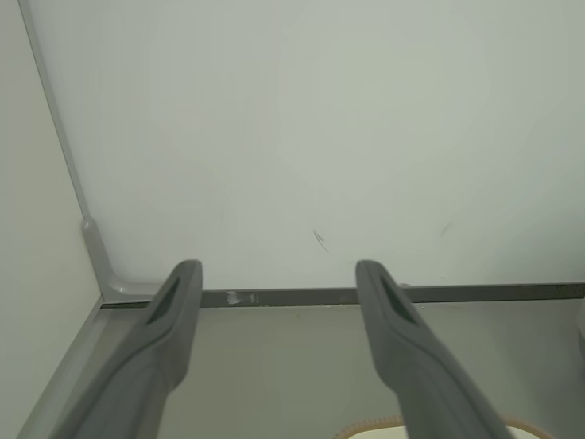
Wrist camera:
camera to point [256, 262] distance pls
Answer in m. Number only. 0.887
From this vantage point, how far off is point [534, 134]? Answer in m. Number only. 0.750
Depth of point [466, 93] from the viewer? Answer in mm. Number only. 721
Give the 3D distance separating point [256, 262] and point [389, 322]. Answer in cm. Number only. 81.1
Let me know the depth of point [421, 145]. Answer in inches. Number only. 30.1
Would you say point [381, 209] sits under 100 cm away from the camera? yes
